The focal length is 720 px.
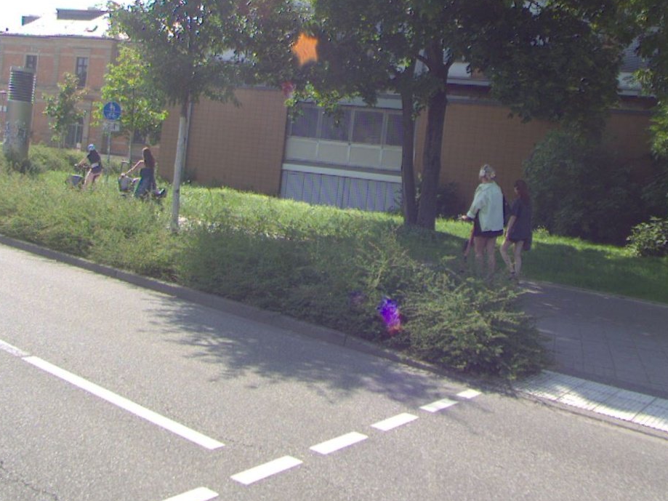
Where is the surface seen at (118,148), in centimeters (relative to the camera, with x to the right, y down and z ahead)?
(-1869, -846, 6140)

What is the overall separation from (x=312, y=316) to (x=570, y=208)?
18.0 metres

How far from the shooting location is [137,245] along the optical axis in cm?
981

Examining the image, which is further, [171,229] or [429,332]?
[171,229]

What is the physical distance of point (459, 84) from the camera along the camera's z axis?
40234mm

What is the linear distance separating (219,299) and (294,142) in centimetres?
2282

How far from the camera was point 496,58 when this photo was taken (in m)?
12.4

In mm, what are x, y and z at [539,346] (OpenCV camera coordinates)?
(2106, 937, 7495)

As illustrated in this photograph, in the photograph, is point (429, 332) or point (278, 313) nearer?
point (429, 332)

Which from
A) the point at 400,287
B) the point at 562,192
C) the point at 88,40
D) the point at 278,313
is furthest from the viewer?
the point at 88,40

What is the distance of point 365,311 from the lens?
23.9ft

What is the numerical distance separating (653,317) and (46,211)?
9465 mm

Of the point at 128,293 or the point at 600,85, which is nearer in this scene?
the point at 128,293

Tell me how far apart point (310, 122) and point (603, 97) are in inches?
766

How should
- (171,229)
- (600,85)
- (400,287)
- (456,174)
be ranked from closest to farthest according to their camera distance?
(400,287)
(171,229)
(600,85)
(456,174)

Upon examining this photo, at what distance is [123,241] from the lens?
1009 centimetres

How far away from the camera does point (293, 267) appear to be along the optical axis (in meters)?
8.37

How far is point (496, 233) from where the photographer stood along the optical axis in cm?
1049

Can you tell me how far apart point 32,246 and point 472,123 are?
19.9 meters

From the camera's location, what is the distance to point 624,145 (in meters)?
25.9

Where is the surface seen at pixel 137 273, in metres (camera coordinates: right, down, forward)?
(-2.67, 0.30, 9.75)

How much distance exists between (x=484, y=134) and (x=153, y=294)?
2085cm

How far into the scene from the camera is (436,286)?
24.3 feet
